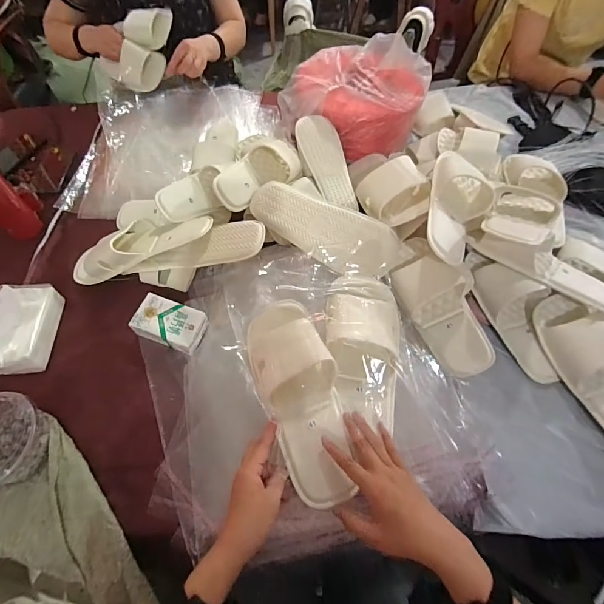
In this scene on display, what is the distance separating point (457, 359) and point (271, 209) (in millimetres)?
388

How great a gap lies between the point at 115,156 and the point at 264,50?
180.2 cm

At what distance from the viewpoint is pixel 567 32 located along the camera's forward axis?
0.86 metres

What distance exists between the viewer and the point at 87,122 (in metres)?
0.79

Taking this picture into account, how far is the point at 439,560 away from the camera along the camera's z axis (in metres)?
0.37

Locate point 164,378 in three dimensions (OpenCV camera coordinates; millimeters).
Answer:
(-218, 117, 525)

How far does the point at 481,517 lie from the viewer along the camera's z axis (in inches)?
19.07

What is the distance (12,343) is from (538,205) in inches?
34.98

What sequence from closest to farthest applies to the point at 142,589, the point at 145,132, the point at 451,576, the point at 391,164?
the point at 451,576
the point at 142,589
the point at 391,164
the point at 145,132

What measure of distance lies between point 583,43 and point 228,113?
0.89 metres

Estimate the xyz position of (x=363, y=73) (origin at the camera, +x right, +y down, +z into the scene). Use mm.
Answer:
(129, -496, 717)

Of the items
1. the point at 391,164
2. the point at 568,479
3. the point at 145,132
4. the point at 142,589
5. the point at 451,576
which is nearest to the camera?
the point at 451,576

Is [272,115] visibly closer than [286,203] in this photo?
No

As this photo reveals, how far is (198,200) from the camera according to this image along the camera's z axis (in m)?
0.63

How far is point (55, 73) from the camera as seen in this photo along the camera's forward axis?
138.4 centimetres

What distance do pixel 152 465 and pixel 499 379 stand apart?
519mm

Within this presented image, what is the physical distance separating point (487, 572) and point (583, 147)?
0.76 metres

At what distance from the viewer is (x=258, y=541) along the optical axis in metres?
0.39

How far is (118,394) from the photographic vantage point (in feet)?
1.71

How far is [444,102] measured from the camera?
80.1 centimetres

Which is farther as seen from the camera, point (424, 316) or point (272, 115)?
point (272, 115)

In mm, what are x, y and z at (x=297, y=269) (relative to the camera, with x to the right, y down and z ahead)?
(-13, -59, 597)

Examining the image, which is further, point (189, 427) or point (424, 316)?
point (424, 316)
